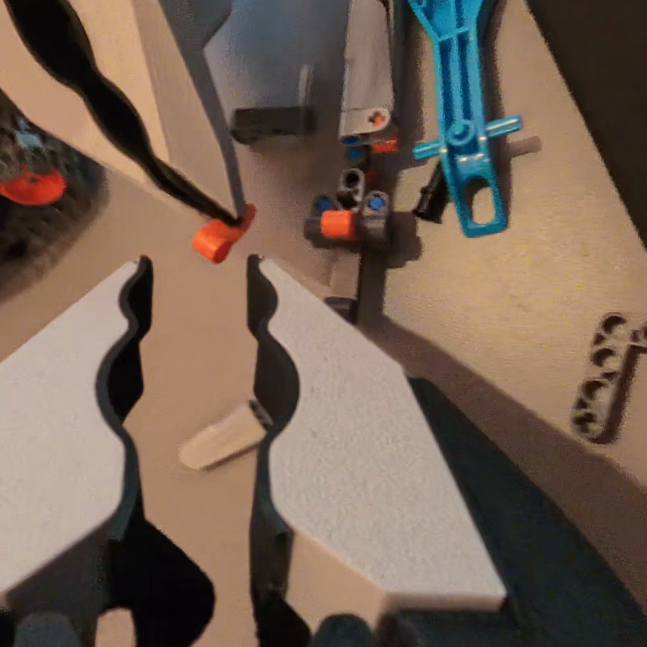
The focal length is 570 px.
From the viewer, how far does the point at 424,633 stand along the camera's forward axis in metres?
0.063

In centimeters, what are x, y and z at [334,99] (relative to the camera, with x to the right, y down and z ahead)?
(0.1, -7.9, 20.6)

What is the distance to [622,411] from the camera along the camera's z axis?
158mm

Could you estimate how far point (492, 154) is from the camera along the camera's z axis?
0.587 feet

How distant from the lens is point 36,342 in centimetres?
9.3

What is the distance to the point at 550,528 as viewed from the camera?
3.06 inches

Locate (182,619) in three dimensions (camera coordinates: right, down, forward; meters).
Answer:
(-0.031, 0.063, 0.117)

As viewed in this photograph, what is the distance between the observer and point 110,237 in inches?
10.07

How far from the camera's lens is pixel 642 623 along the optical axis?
0.069 m

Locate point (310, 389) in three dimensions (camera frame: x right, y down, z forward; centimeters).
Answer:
(-0.3, 1.1, 9.3)

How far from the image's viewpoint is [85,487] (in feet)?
0.229

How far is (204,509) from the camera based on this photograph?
21.4cm
